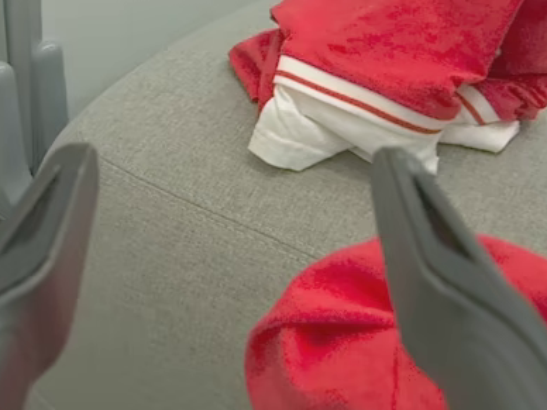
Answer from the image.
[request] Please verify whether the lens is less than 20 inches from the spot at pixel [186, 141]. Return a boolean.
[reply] True
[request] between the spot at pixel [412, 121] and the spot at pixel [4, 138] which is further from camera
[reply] spot at pixel [4, 138]
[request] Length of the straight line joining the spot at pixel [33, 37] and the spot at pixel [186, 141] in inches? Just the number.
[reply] 15
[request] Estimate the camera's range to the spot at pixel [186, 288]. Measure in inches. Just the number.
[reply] 15
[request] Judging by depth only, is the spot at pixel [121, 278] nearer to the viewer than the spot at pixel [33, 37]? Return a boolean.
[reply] True
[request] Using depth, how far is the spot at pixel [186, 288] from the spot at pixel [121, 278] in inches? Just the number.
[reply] 2
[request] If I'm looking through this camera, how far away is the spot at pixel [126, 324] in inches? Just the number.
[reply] 16
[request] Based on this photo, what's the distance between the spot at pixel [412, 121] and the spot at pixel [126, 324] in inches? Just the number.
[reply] 8
